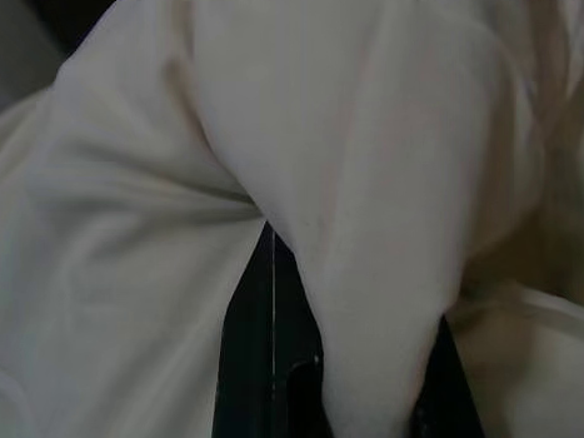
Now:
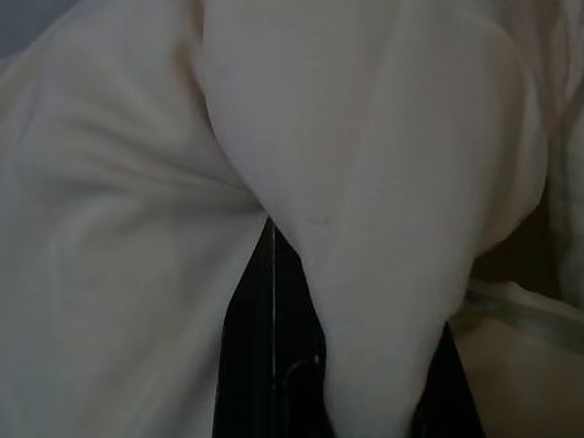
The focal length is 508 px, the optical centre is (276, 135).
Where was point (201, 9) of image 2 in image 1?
[192, 28]
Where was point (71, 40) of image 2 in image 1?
[78, 67]
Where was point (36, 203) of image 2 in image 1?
[45, 222]
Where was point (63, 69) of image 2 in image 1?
[69, 93]
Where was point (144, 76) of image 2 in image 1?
[139, 94]
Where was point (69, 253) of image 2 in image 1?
[72, 269]
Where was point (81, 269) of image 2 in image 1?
[83, 284]
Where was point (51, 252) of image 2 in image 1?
[57, 268]
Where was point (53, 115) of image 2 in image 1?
[59, 137]
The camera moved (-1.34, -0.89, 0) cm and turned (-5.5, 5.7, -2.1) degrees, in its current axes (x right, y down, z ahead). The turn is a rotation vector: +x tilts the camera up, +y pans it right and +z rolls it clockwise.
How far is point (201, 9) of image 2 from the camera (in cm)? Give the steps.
Match in image 1: (192, 28)
Lens distortion: small
Without the rotation = (192, 28) rotated by (5.5, -5.7, 2.1) degrees = (141, -31)
Parallax in x = 141 - 201 = -60 px
Pixels from centre = 141 - 276 = -135 px
Depth = (focal length × move right - pixels from centre × move ahead) / parallax = (508 × (-1.34) - (-135) × 0) / (-60) = (-680.72 - 0) / (-60) = -680.72 / (-60) = 11.3 cm
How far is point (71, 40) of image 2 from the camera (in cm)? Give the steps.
Match in image 1: (78, 67)
Lens distortion: small
Without the rotation = (78, 67) rotated by (5.5, -5.7, 2.1) degrees = (17, 3)
Parallax in x = 17 - 71 = -54 px
Pixels from centre = 17 - 276 = -259 px
Depth = (focal length × move right - pixels from centre × move ahead) / parallax = (508 × (-1.34) - (-259) × 0) / (-54) = (-680.72 - 0) / (-54) = -680.72 / (-54) = 12.6 cm
